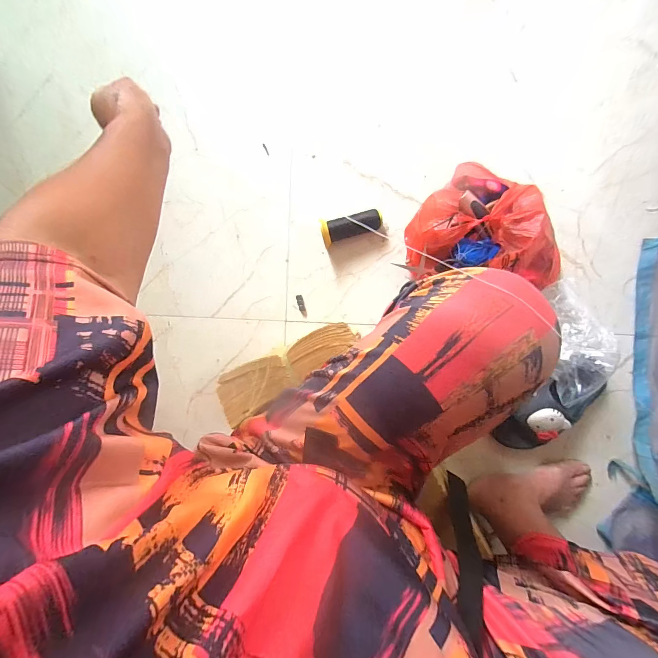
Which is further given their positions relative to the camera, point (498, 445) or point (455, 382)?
point (498, 445)

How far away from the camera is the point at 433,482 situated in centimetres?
50.9

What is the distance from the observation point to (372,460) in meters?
0.316

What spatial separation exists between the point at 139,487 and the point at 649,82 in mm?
986

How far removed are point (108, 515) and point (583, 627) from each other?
17.33 inches

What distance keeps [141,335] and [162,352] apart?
0.624 metres

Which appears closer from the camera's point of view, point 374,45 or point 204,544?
point 204,544

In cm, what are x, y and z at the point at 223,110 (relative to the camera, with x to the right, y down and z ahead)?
(-24.6, -50.7, 76.4)

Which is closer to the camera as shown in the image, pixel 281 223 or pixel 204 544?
pixel 204 544

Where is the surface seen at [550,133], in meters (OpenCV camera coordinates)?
(0.432, -0.380, 0.641)

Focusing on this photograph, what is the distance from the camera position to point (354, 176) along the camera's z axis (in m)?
0.695

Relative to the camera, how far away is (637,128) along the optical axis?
0.622m

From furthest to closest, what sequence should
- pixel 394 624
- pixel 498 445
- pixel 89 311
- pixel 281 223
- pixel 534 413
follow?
pixel 281 223, pixel 498 445, pixel 534 413, pixel 394 624, pixel 89 311

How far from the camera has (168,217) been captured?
2.436 feet

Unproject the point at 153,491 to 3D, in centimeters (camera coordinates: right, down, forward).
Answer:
(-8.6, 7.9, 16.0)

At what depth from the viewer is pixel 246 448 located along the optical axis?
0.370 metres

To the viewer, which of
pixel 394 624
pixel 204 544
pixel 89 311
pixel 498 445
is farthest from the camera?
pixel 498 445

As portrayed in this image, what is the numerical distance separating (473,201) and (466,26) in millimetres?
391

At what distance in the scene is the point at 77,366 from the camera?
15.4 centimetres

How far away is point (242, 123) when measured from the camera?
2.453ft

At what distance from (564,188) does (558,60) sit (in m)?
0.239

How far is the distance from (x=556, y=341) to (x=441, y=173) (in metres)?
0.553

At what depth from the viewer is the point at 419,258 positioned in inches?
24.62
